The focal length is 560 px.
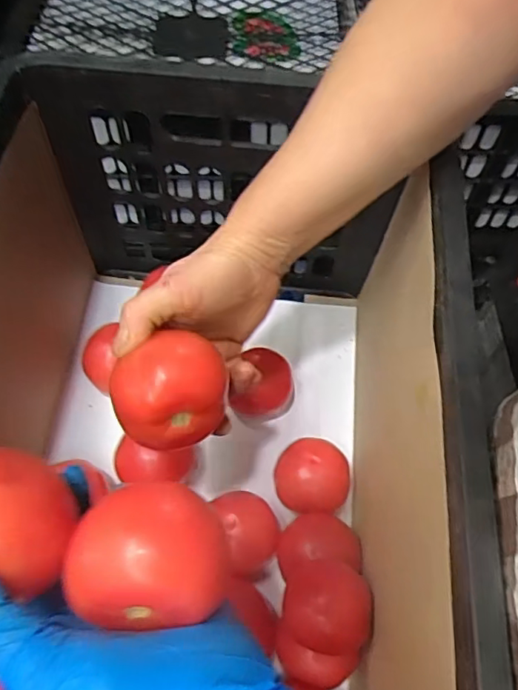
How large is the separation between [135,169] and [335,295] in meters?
0.253

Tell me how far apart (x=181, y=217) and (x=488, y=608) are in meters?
0.430

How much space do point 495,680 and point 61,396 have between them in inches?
19.43

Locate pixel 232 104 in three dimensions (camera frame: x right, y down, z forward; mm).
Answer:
(-21, -186, 431)

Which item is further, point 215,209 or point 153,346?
point 215,209

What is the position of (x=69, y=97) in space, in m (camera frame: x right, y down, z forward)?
(-0.148, -0.194, 0.434)

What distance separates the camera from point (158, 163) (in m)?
0.482

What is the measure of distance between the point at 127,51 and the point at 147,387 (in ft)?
2.128

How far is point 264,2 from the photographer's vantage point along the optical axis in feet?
2.827

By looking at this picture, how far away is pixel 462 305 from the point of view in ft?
1.023

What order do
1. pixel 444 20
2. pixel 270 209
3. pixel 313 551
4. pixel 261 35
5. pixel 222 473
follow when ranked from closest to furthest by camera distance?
1. pixel 444 20
2. pixel 270 209
3. pixel 313 551
4. pixel 222 473
5. pixel 261 35

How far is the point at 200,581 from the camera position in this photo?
8.63 inches

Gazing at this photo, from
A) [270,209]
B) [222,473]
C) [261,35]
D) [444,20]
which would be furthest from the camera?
[261,35]

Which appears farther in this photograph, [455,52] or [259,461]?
[259,461]

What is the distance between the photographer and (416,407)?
0.343 meters

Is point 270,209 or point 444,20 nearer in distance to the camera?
point 444,20

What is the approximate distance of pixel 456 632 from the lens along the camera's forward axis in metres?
0.252

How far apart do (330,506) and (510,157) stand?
24.26 inches

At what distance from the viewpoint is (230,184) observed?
0.498 meters

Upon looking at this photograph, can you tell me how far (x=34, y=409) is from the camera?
0.586 meters

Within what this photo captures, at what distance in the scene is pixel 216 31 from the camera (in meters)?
0.821

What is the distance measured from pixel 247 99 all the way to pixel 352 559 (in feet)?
1.192

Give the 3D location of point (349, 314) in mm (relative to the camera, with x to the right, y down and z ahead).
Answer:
(99, -34, 608)
